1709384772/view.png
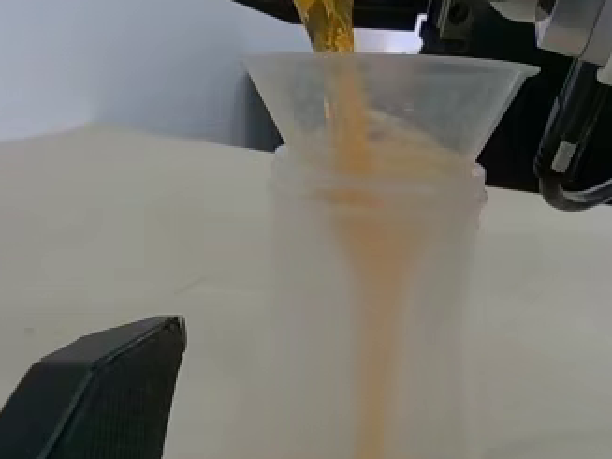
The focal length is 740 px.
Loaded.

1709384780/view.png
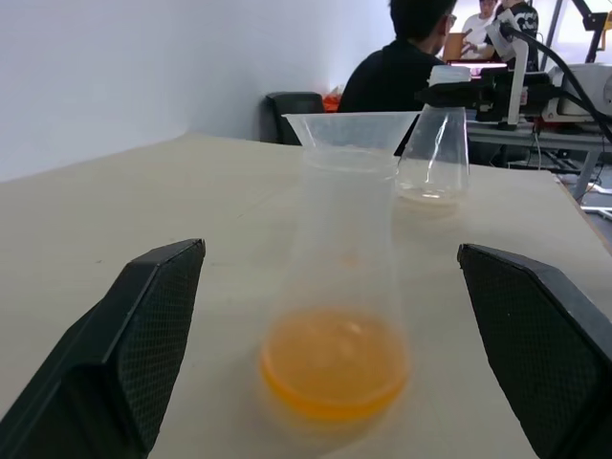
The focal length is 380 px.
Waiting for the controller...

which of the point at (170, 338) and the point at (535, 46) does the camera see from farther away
The point at (535, 46).
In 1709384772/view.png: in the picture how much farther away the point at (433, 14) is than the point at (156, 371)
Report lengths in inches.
4.2 in.
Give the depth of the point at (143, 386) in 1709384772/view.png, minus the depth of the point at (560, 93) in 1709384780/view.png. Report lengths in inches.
-10.6 in.
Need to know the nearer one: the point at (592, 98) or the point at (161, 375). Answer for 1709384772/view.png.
The point at (161, 375).
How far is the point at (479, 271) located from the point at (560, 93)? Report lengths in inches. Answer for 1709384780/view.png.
14.3 in.
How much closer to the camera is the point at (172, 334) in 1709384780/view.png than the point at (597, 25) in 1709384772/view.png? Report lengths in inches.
3.3 in.
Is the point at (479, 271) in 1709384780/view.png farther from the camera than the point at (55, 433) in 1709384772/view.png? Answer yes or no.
Yes.
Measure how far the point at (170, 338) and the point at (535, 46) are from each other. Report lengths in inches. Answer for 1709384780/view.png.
15.9 in.
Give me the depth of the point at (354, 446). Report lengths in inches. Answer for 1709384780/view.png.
7.1 in.
